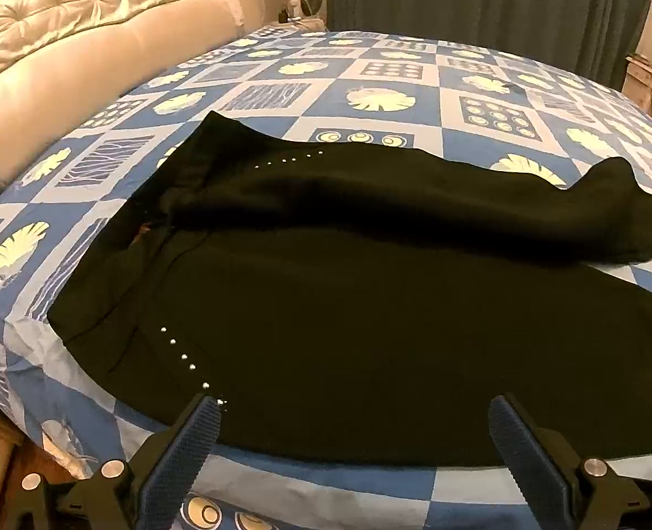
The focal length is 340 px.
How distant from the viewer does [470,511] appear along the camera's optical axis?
143 mm

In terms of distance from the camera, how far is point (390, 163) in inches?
14.43

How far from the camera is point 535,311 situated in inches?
9.09

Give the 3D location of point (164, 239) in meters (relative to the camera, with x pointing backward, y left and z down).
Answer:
(-0.310, 0.160, -0.028)

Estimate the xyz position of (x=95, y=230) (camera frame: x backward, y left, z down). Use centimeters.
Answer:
(-34.7, 28.2, -4.9)

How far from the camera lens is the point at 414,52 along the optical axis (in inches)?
37.48

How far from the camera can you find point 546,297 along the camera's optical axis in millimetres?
240

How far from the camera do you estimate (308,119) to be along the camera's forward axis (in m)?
0.512

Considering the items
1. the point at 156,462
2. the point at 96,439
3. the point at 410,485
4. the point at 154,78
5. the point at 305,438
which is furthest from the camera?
the point at 154,78

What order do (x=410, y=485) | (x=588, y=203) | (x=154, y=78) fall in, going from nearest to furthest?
(x=410, y=485) < (x=588, y=203) < (x=154, y=78)

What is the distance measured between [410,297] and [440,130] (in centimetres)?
34.2

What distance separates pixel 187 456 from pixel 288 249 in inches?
8.56

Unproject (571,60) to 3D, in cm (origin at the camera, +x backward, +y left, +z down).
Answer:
(-195.4, -201.1, -184.5)

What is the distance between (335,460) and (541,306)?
7.75 inches

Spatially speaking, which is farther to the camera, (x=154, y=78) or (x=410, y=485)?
(x=154, y=78)

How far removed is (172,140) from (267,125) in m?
0.163

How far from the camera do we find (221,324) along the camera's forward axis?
23.5 cm

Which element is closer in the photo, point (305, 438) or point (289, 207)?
point (305, 438)

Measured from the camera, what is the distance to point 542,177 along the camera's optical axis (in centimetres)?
38.3

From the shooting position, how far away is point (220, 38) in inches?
45.45

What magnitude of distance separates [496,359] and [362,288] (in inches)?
4.37

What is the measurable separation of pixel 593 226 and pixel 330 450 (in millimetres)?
308

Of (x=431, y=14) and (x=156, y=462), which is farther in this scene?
(x=431, y=14)
